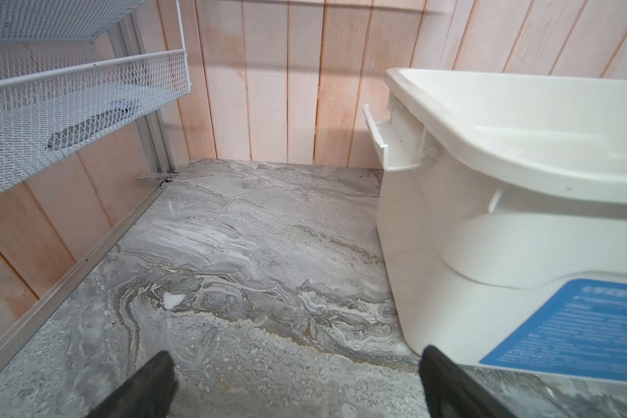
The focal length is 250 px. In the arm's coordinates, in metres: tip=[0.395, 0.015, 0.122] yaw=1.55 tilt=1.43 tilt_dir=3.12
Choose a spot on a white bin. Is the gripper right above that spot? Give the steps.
White bin: at (520, 204)
Spot straight below the gripper: below the image
Offset right in the image ≈ 0.093 m
Offset up in the image ≈ 0.039 m
Image right, in the arm's axes = (cos(yaw), sin(yaw)) = (cos(1.55), sin(1.55)) = (0.021, 1.000)
Image up, in the arm's axes = (-sin(yaw), cos(yaw)) = (-1.000, 0.021)
Move = offset right × image right + offset up × image up = 0.093 × (0.021, 1.000) + 0.039 × (-1.000, 0.021) = (-0.037, 0.094) m
Goal = tip + move = (0.395, 0.015) + (-0.037, 0.094) = (0.358, 0.109) m
Length of the move = √((-0.037)² + 0.094²) = 0.101 m
Lined up (within 0.02 m)? 0.101 ≥ 0.02, so no
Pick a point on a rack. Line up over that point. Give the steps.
Rack: at (21, 121)
Spot straight below the gripper: below the image
Offset right in the image ≈ -0.182 m
Offset up in the image ≈ 0.124 m
Image right, in the arm's axes = (cos(yaw), sin(yaw)) = (cos(1.55), sin(1.55)) = (0.021, 1.000)
Image up, in the arm's axes = (-sin(yaw), cos(yaw)) = (-1.000, 0.021)
Move = offset right × image right + offset up × image up = -0.182 × (0.021, 1.000) + 0.124 × (-1.000, 0.021) = (-0.128, -0.179) m
Goal = tip + move = (0.395, 0.015) + (-0.128, -0.179) = (0.267, -0.164) m
Length of the move = √((-0.128)² + (-0.179)²) = 0.220 m
Lined up before the move (within 0.02 m)? 0.220 ≥ 0.02, so no
